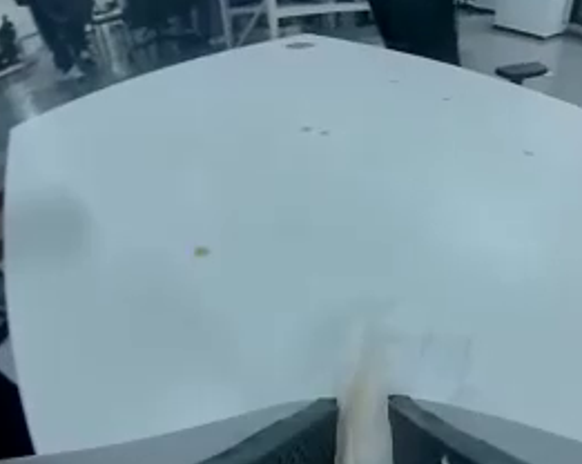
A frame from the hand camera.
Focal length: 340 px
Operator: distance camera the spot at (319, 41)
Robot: 62.4 cm or so.
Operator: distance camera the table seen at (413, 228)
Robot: 19.4 cm or so.
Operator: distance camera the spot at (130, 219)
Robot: 23.7 cm or so.
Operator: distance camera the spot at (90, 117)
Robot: 42.9 cm or so.
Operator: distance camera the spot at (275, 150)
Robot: 28.8 cm or so.
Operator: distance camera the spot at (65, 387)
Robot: 14.3 cm or so.
